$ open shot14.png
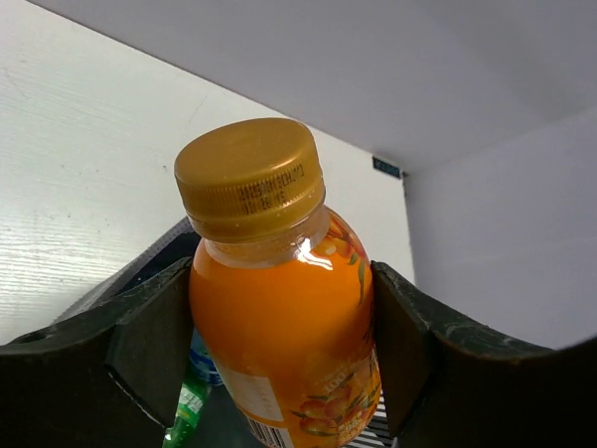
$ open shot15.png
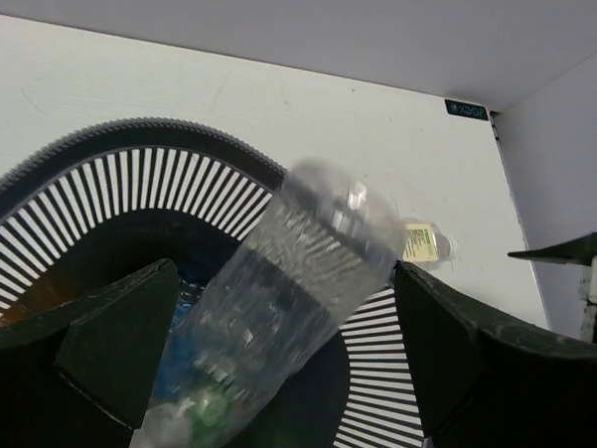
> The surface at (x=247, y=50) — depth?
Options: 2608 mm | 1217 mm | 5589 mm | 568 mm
568 mm
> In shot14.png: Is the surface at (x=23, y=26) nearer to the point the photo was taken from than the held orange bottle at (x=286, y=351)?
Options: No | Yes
No
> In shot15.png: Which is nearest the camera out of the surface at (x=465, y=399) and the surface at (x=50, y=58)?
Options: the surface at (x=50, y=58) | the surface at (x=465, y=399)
the surface at (x=465, y=399)
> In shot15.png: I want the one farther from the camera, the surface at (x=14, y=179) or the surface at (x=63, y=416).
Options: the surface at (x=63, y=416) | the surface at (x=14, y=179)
the surface at (x=14, y=179)
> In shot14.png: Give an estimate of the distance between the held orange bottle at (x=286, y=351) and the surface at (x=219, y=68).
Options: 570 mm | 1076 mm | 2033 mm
570 mm
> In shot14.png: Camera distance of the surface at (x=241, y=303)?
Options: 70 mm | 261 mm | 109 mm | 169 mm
109 mm
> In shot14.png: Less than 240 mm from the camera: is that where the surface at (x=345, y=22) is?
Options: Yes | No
No
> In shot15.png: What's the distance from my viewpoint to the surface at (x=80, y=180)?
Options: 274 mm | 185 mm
185 mm
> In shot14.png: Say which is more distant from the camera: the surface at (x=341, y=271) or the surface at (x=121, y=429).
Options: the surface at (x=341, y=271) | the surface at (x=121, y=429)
the surface at (x=341, y=271)
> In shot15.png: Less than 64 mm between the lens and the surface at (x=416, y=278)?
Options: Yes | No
No
